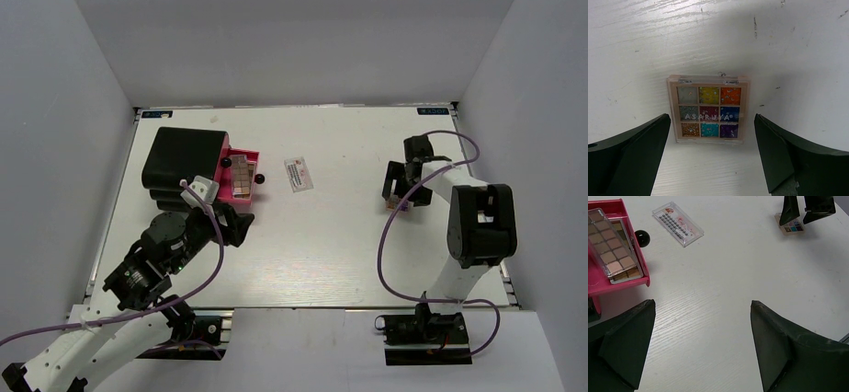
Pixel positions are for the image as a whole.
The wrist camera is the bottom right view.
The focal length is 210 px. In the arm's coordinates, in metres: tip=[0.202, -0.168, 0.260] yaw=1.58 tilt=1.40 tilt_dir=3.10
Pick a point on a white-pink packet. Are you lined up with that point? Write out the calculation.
White-pink packet: at (677, 223)
Going straight down, the gripper lands at: (672, 358)
Error right in the picture ≈ -0.015 m (measured in the arm's xy plane; from this camera angle, the point appears right of the landing spot)
Error up in the picture ≈ 0.305 m
Picture right, in the arm's axes = (cos(yaw), sin(yaw)) = (cos(1.58), sin(1.58)) = (-0.009, 1.000)
Picture up, in the arm's axes = (-sin(yaw), cos(yaw)) = (-1.000, -0.009)
Move = error right × picture right + error up × picture up = -0.015 × (-0.009, 1.000) + 0.305 × (-1.000, -0.009) = (-0.305, -0.018) m
Goal = tip + move = (0.202, -0.168) + (-0.305, -0.018) = (-0.103, -0.186) m
Distance to move = √((-0.305)² + (-0.018)²) = 0.306 m
Lined up (within 0.02 m)? 0.306 ≥ 0.02, so no
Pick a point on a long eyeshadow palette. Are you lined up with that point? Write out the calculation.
Long eyeshadow palette: at (607, 245)
Going straight down, the gripper lands at: (672, 358)
Error right in the picture ≈ -0.126 m
Error up in the picture ≈ 0.156 m
Picture right, in the arm's axes = (cos(yaw), sin(yaw)) = (cos(1.58), sin(1.58)) = (-0.009, 1.000)
Picture up, in the arm's axes = (-sin(yaw), cos(yaw)) = (-1.000, -0.009)
Move = error right × picture right + error up × picture up = -0.126 × (-0.009, 1.000) + 0.156 × (-1.000, -0.009) = (-0.155, -0.127) m
Goal = tip + move = (0.202, -0.168) + (-0.155, -0.127) = (0.047, -0.295) m
Distance to move = √((-0.155)² + (-0.127)²) = 0.200 m
Lined up (within 0.02 m)? 0.200 ≥ 0.02, so no
